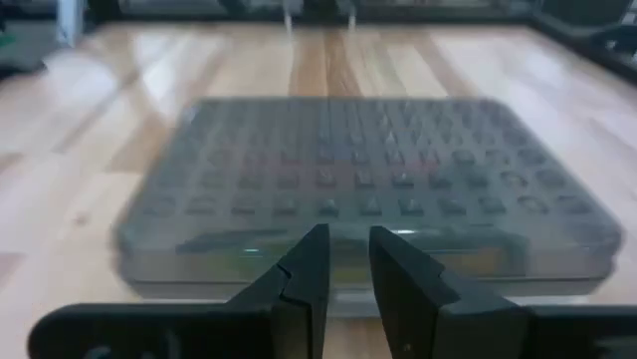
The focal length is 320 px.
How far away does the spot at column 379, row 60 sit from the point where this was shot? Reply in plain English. I'd estimate 0.457 m.
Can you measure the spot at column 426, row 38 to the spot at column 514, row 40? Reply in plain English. Close to 0.144 m.
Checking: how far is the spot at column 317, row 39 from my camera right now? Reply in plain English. 0.528 m.
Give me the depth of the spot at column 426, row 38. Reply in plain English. Its depth is about 0.537 m.
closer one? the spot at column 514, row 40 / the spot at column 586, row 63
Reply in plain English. It looks like the spot at column 586, row 63 is nearer.
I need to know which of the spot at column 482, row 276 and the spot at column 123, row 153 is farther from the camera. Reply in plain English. It's the spot at column 123, row 153.
